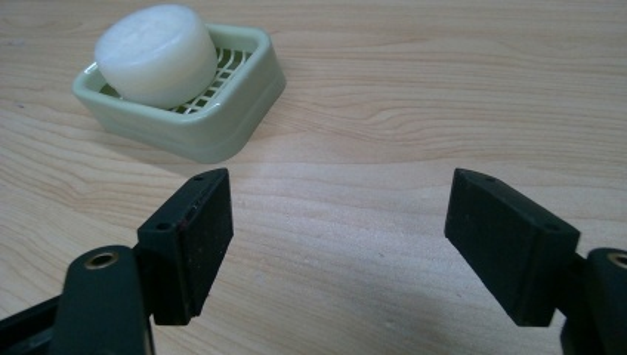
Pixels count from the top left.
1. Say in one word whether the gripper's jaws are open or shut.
Open
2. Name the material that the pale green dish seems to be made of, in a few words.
Glossy plastic or ceramic
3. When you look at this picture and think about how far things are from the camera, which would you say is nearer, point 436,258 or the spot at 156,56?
point 436,258
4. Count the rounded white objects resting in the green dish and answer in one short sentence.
There is one rounded white object in the dish.
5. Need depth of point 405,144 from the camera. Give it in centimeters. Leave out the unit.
17.1
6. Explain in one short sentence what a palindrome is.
A palindrome is a word or phrase that reads the same forwards and backwards.
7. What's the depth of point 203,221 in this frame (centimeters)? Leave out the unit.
7.7
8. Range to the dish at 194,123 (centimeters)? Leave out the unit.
16.5
